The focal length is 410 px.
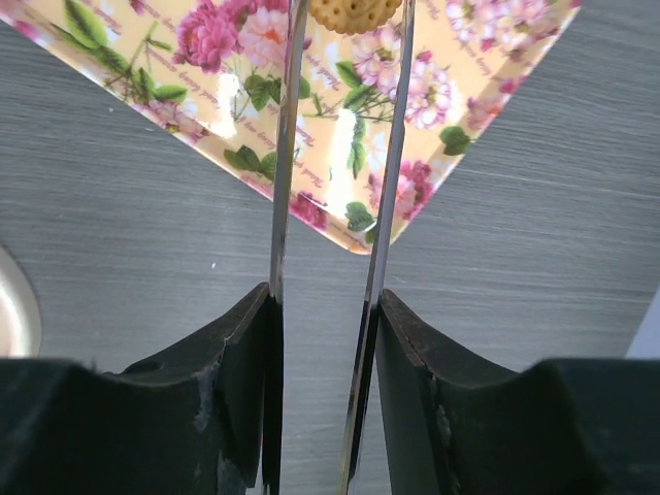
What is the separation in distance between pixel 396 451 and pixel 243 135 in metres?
0.196

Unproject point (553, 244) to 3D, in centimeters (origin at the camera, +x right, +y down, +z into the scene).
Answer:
(17.1, -0.2, 31.0)

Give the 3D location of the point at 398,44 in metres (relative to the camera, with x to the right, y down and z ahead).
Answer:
(0.039, -0.118, 0.233)

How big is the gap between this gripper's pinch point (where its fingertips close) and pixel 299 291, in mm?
136

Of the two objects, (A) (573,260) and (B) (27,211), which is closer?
(B) (27,211)

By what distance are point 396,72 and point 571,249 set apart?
198 millimetres

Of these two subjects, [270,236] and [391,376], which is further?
[270,236]

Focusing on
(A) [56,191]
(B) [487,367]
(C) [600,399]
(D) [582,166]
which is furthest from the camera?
(D) [582,166]

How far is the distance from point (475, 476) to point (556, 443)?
22 millimetres

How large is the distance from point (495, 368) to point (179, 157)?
21.6 centimetres

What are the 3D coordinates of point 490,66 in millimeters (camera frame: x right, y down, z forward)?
(98, -112, 249)

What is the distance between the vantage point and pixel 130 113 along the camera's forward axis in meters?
0.225

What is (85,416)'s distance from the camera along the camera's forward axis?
0.038 meters

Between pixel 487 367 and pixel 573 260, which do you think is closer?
pixel 487 367

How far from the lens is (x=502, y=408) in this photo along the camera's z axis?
0.042 m

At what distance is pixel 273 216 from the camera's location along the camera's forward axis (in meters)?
0.246

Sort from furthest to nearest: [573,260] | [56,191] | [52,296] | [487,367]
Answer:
[573,260]
[52,296]
[56,191]
[487,367]

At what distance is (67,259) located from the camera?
247 millimetres

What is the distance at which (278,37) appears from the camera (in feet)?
0.723

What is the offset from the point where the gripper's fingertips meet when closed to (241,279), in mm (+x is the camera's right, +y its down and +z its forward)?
(-58, 4, 123)

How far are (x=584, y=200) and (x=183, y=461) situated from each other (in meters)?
0.328

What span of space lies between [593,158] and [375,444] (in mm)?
288

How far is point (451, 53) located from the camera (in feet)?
0.791

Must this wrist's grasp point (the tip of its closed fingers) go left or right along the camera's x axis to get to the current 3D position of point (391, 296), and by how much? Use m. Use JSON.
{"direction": "right", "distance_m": 0.022}

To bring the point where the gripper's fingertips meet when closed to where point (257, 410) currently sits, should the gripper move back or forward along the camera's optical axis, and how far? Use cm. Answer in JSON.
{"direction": "back", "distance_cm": 4.5}

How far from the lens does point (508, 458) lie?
0.136 feet

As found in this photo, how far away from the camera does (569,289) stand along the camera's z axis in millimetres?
328
